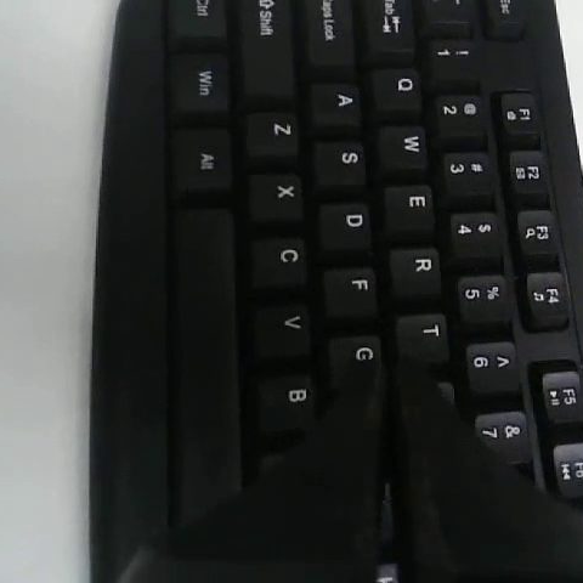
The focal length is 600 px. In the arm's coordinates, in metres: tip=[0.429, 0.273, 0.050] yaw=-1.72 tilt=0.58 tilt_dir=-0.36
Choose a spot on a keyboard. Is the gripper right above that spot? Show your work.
Keyboard: at (343, 179)
Where the gripper would land: (363, 423)
Error right in the picture ≈ -0.007 m
Error up in the picture ≈ 0.068 m
Picture right, in the arm's axes = (cos(yaw), sin(yaw)) = (cos(-1.72), sin(-1.72)) = (-0.149, -0.989)
Picture up, in the arm's axes = (-sin(yaw), cos(yaw)) = (0.989, -0.149)
Move = error right × picture right + error up × picture up = -0.007 × (-0.149, -0.989) + 0.068 × (0.989, -0.149) = (0.068, -0.003) m
Goal = tip + move = (0.429, 0.273) + (0.068, -0.003) = (0.497, 0.270) m
Distance to move = √(0.068² + (-0.003)²) = 0.068 m
Lined up (within 0.02 m)? 0.068 ≥ 0.02, so no
